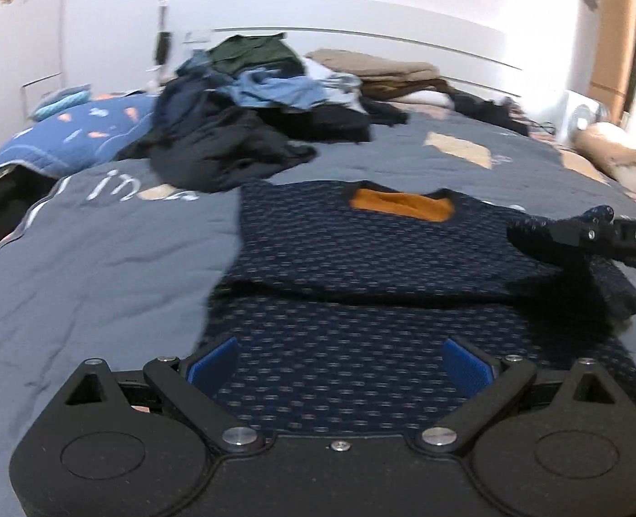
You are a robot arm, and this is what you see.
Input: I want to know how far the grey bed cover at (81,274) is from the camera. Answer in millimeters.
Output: The grey bed cover at (81,274) sits 325 millimeters from the camera.
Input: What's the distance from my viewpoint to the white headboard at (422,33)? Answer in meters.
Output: Seen from the camera, the white headboard at (422,33) lies at a depth of 1.407 meters.
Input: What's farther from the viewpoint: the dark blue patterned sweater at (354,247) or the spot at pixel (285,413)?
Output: Comparing the spot at pixel (285,413) and the dark blue patterned sweater at (354,247), the more distant object is the dark blue patterned sweater at (354,247).
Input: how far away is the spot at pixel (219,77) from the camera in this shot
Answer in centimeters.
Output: From where the picture was taken, the spot at pixel (219,77) is about 70.5 centimeters away.
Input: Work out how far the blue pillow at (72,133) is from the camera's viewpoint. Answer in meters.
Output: The range from the camera to the blue pillow at (72,133) is 0.636 meters.
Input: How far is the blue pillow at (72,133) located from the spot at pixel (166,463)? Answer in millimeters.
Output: distance from the blue pillow at (72,133) to the spot at pixel (166,463) is roughly 891 millimeters
